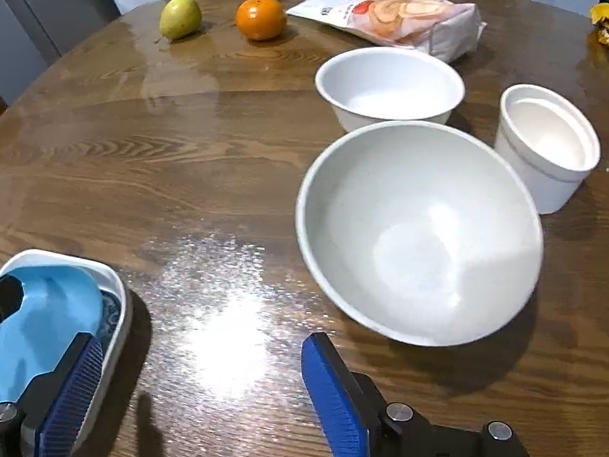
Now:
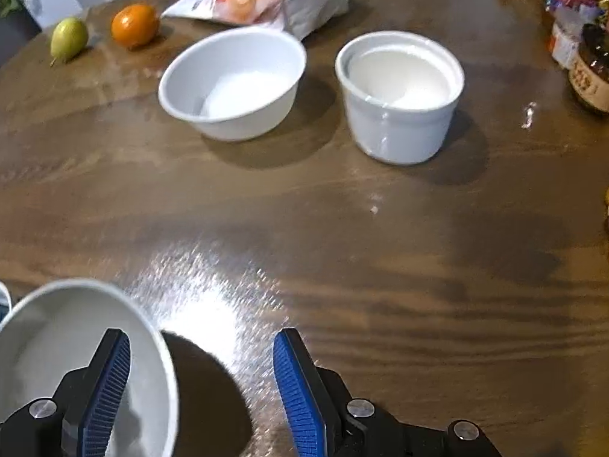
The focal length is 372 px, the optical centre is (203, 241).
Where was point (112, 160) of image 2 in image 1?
[244, 154]
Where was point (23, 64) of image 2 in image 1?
[118, 37]
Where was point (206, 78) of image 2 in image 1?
[354, 89]
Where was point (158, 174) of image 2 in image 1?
[301, 178]
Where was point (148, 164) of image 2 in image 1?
[287, 165]
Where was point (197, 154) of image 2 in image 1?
hidden
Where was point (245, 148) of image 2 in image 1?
hidden
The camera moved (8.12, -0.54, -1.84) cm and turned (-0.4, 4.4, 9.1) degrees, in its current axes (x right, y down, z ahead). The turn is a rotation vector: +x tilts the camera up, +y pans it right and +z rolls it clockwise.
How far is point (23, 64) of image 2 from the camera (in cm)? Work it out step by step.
Same point in image 1: (118, 37)
Lens distortion: too large to triangulate
Depth by eye ≈ 55.5 cm
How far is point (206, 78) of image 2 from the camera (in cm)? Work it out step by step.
Same point in image 1: (354, 89)
Lens distortion: too large to triangulate
Depth by eye ≈ 30.4 cm
